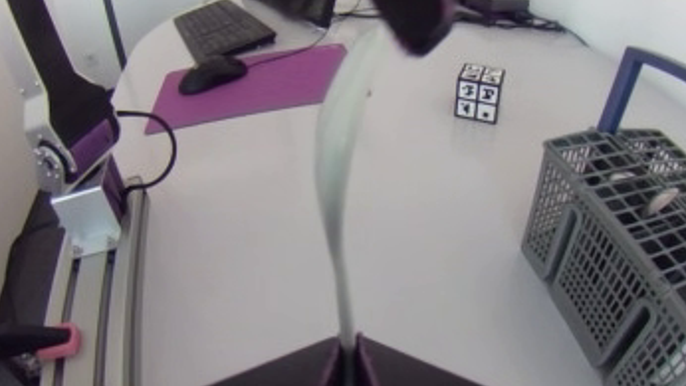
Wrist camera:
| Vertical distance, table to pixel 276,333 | 0.0 centimeters |
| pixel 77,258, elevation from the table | 3.8 centimeters |
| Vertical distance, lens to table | 30.4 centimeters |
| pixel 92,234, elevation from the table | 5.0 centimeters |
